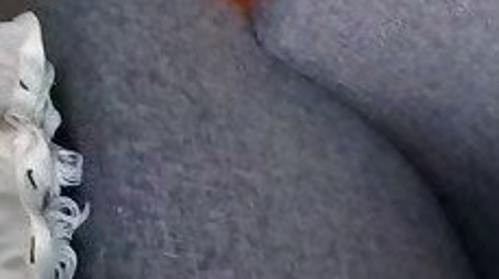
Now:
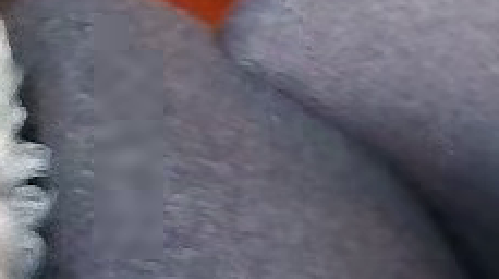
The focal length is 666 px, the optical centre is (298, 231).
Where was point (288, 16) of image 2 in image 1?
[326, 3]
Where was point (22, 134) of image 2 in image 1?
[55, 139]
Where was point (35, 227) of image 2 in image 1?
[68, 240]
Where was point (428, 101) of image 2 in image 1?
[455, 92]
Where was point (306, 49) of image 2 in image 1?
[338, 37]
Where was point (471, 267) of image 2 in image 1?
[481, 255]
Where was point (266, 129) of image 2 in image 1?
[296, 126]
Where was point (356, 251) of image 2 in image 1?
[377, 253]
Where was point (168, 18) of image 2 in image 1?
[201, 3]
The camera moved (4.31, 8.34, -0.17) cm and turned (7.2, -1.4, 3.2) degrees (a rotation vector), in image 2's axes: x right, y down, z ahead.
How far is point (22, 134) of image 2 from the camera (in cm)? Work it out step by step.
In image 1: (55, 139)
Lens distortion: small
With the camera's turn undone = (55, 139) rotated by (-7.2, 1.4, -3.2) degrees = (73, 237)
Disparity in y = 237 - 134 = 103 px
Pixels from centre = 237 - 231 = 6 px
Depth = (focal length * move down - pixels from centre * move ahead) / disparity = (666 * 8.34 - 6 * (-0.17)) / 103 = (5554.44 - (-1.02)) / 103 = 5555.46 / 103 = 53.9 cm
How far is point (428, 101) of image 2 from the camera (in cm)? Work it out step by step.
In image 1: (455, 92)
Lens distortion: small
With the camera's turn undone = (455, 92) rotated by (-7.2, 1.4, -3.2) degrees = (464, 168)
Disparity in y = 168 - 101 = 67 px
Pixels from centre = 168 - 231 = -63 px
Depth = (focal length * move down - pixels from centre * move ahead) / disparity = (666 * 8.34 - (-63) * (-0.17)) / 67 = (5554.44 - 10.71) / 67 = 5543.73 / 67 = 82.7 cm
